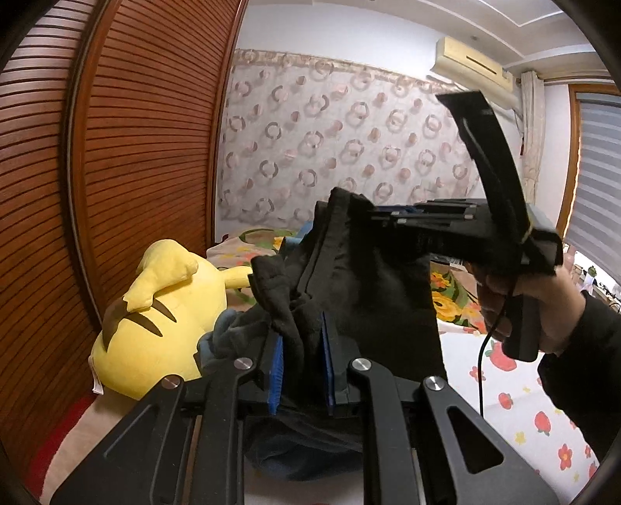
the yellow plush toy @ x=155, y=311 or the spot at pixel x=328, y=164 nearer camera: the yellow plush toy @ x=155, y=311
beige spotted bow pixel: no beige spotted bow in this image
